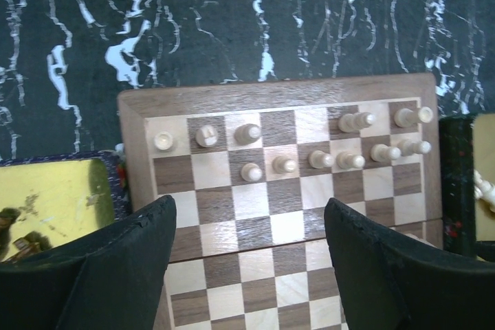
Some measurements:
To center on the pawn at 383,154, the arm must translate right.
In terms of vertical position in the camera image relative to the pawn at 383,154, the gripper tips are further down.
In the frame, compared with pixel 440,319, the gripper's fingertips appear higher.
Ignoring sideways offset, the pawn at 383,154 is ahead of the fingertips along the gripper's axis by 97 millimeters.
